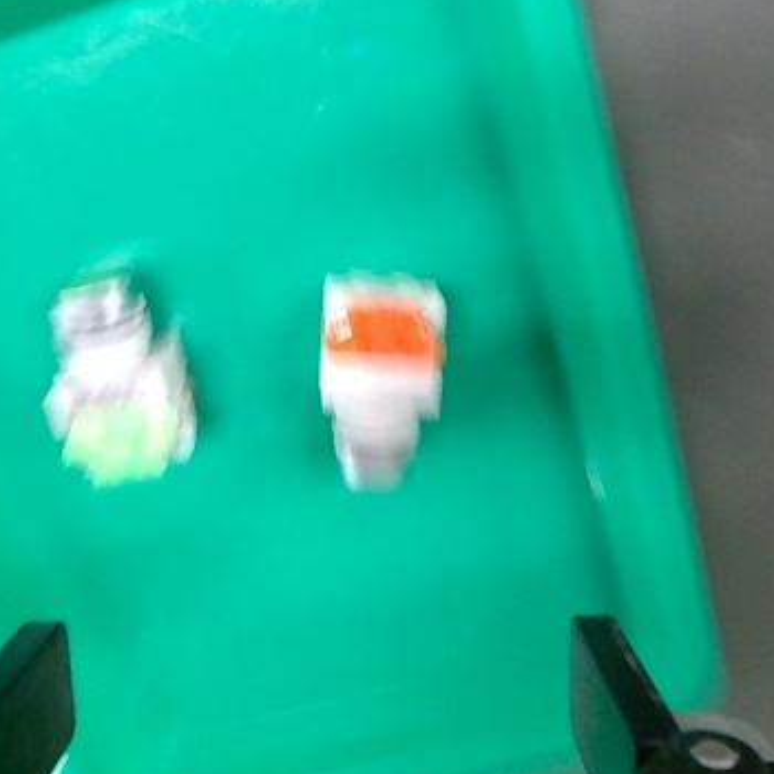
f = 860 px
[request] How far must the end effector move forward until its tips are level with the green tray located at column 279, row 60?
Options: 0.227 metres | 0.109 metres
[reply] 0.109 metres
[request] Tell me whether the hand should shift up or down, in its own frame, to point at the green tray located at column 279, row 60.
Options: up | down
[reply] up
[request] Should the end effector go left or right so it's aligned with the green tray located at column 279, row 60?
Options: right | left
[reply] left
